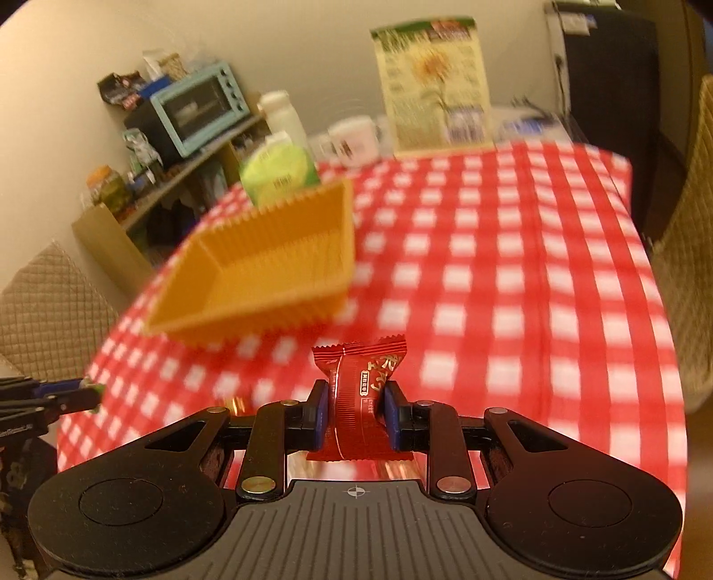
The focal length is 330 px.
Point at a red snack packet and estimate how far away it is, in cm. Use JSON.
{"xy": [357, 369], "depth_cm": 13.2}
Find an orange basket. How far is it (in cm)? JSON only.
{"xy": [276, 267], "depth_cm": 45.3}
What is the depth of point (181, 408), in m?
0.34
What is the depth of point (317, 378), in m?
0.31
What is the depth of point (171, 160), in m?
1.08
